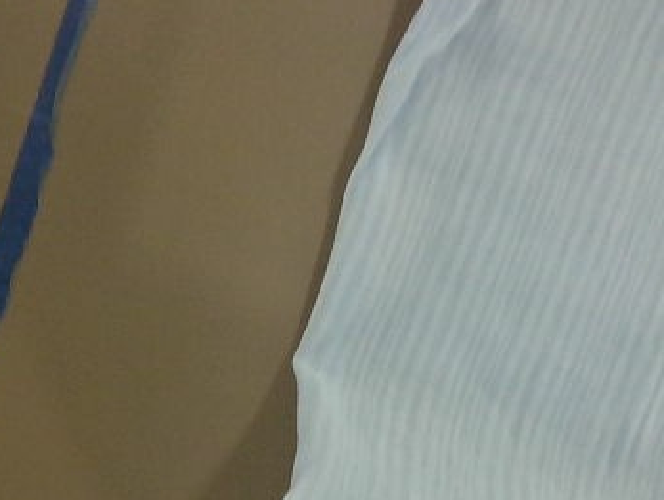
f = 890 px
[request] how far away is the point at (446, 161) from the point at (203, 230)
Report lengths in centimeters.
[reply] 7.7 centimeters
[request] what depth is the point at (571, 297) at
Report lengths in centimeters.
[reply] 28.5 centimeters
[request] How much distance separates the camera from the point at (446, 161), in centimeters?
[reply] 27.9 centimeters
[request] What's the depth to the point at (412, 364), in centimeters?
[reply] 27.6 centimeters
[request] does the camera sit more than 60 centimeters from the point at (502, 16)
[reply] no
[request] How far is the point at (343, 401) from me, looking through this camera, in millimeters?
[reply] 272 millimeters
